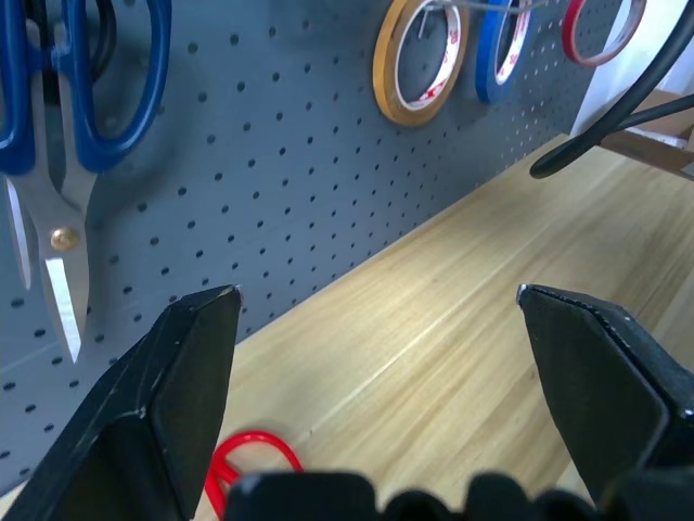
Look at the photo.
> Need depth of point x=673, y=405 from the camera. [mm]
61 millimetres
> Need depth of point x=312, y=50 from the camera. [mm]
260 millimetres
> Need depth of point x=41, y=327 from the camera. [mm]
229 millimetres
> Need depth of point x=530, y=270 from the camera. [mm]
428 millimetres
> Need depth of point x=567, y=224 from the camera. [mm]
487 millimetres
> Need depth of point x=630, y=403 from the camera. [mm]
67 millimetres
